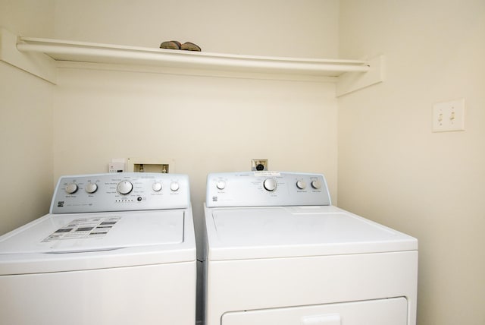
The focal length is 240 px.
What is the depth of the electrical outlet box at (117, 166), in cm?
137.9
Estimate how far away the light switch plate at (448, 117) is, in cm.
86.6
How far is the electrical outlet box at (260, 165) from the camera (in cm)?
149.6
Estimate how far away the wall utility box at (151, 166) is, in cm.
142.7
